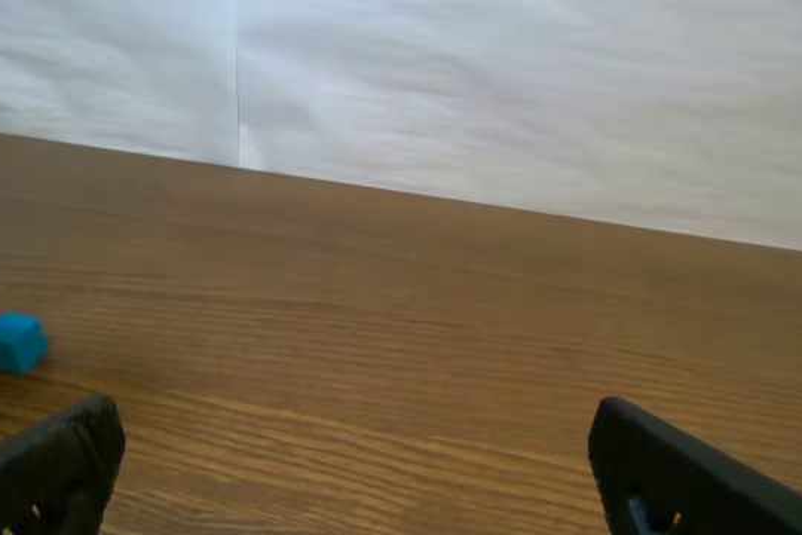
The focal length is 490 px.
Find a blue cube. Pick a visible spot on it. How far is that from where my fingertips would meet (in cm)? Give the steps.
Where the fingertips would meet: at (355, 422), depth ≈ 9.9 cm
Blue cube: at (14, 341), depth ≈ 31.1 cm
Forward = object depth − fingertip depth = 31.1 − 9.9 = 21.2 cm
Right of the fingertips ≈ -21.9 cm
Down from the fingertips ≈ 1.4 cm
Straight-line distance = √(forward² + right² + down²) = √(21.2² + (-21.9)² + 1.4²) = 30.5 cm
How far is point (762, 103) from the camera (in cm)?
51.7
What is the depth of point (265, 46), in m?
0.56
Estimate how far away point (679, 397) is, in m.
0.36
